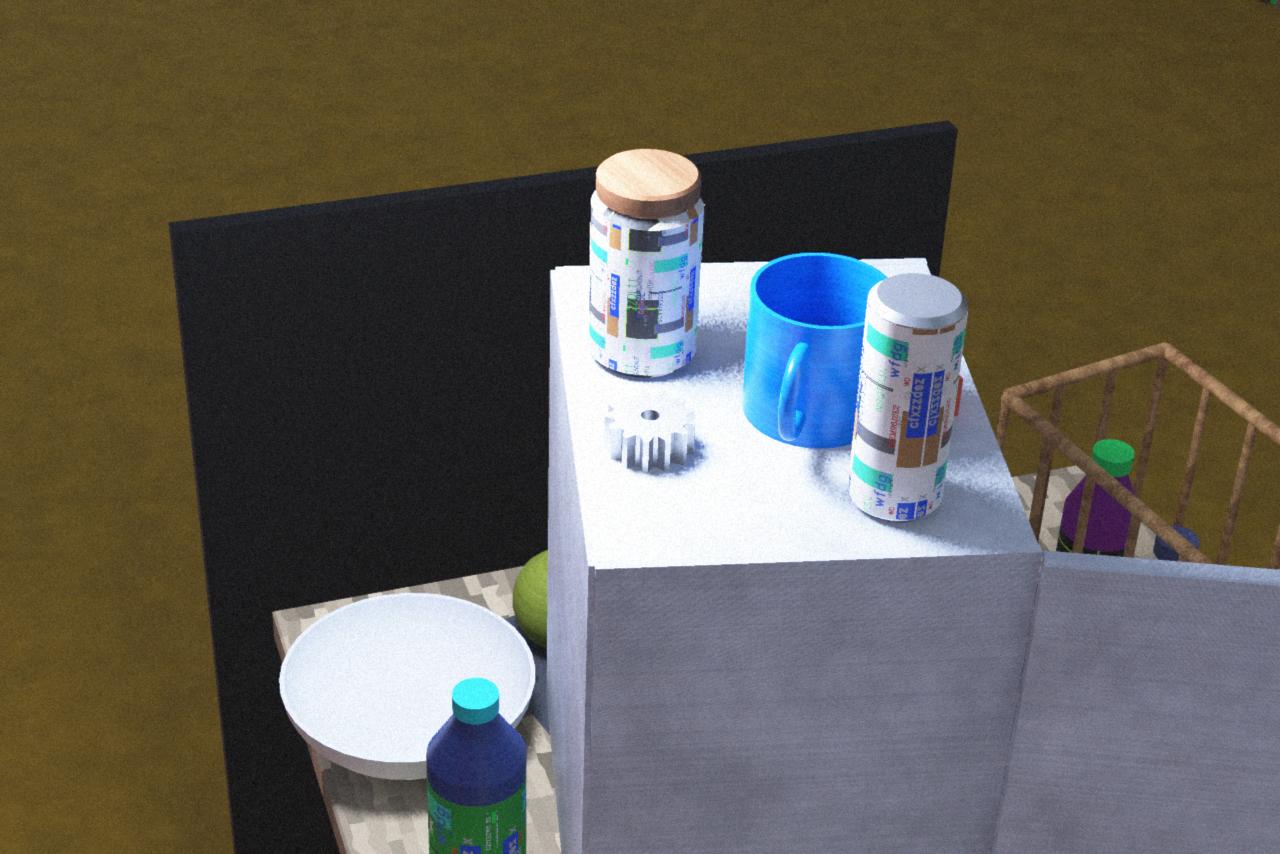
At what distance from the camera does the bowl @ (397, 677) appear?
1.65 m

How far is the gear @ (649, 430) from where the picture was taken?
1.25 m

Depth check: is the spot at pixel (1246, 367) in front of the spot at pixel (674, 260) from the camera's point of view? Yes or no?
no

What's the distance from my viewpoint to the jar @ (645, 262)?
1.28 m

